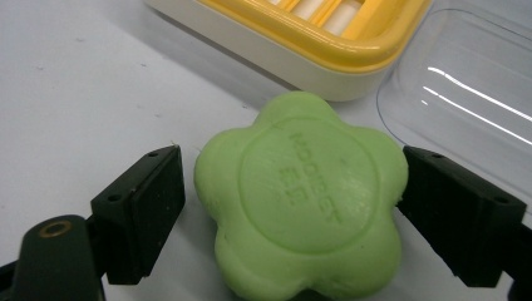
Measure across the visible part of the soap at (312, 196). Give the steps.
Physical size ≈ 5.8 cm
Edge pixels: (198, 196), (400, 196)
Size in pixels = 400 - 198 = 202 px
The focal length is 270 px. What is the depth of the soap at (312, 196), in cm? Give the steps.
Distance from the camera = focal length * physical size / size in pixels = 270 * 5.8 / 202 = 7.8 cm
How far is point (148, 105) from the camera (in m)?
0.121
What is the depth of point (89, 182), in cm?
10.7
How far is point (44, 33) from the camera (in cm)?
13.4
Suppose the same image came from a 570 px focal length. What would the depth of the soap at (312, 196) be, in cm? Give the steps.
Distance from the camera = focal length * physical size / size in pixels = 570 * 5.8 / 202 = 16.4 cm
